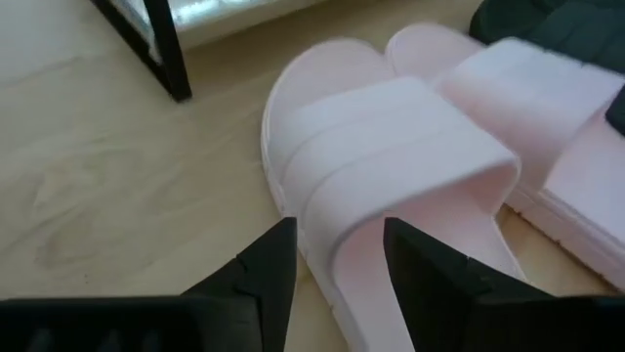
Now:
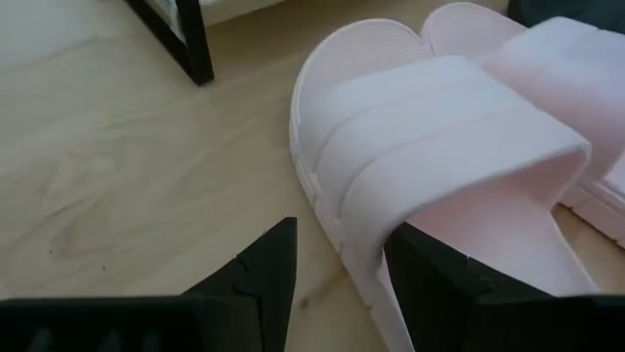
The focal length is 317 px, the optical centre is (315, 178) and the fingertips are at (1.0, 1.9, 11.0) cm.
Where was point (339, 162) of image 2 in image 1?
[302, 176]
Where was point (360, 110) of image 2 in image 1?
[322, 128]
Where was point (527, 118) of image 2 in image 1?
[465, 136]
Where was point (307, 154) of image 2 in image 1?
[275, 168]
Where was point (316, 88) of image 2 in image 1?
[285, 108]
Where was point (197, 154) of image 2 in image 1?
[175, 167]
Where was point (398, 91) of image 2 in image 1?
[355, 110]
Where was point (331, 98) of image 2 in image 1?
[296, 119]
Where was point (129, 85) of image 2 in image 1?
[111, 102]
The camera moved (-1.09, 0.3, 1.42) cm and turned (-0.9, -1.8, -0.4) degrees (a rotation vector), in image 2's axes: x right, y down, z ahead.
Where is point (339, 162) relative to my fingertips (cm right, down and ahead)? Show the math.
Same point in image 1: (302, 176)
Lens distortion: small
With the camera's turn undone = (302, 176) rotated by (0.9, 1.8, 0.4) degrees = (312, 171)
Disparity in x = 312 - 339 = -27 px
Pixels from centre = 312 - 315 = -3 px
Depth = (focal length × move right - pixels from centre × move ahead) / disparity = (317 × (-1.09) - (-3) × 1.42) / (-27) = (-345.53 - (-4.26)) / (-27) = -341.27 / (-27) = 12.6 cm
Right of the camera = (x - centre x) × depth / focal length = (339 - 315) × 12.6 / 317 = 1.0 cm
Down from the camera = (y - centre y) × depth / focal length = (162 - 178) × 12.6 / 317 = -0.6 cm
From the fingertips = (right, down, depth) - fingertips = (1.0, -0.6, 12.6) - (1.0, 1.9, 11.0) = (0.0, -2.5, 1.6) cm
Is that point where the fingertips would close? no
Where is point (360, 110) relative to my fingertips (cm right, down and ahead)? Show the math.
Same point in image 1: (322, 128)
Lens distortion: small
With the camera's turn undone = (322, 128) rotated by (0.9, 1.8, 0.4) degrees = (332, 123)
Disparity in x = 332 - 360 = -28 px
Pixels from centre = 332 - 315 = 17 px
Depth = (focal length × move right - pixels from centre × move ahead) / disparity = (317 × (-1.09) - 17 × 1.42) / (-28) = (-345.53 - 24.14) / (-28) = -369.67 / (-28) = 13.2 cm
Right of the camera = (x - centre x) × depth / focal length = (360 - 315) × 13.2 / 317 = 1.9 cm
Down from the camera = (y - centre y) × depth / focal length = (110 - 178) × 13.2 / 317 = -2.8 cm
From the fingertips = (right, down, depth) - fingertips = (1.9, -2.8, 13.2) - (1.0, 1.9, 11.0) = (0.9, -4.7, 2.2) cm
Is that point where the fingertips would close? no
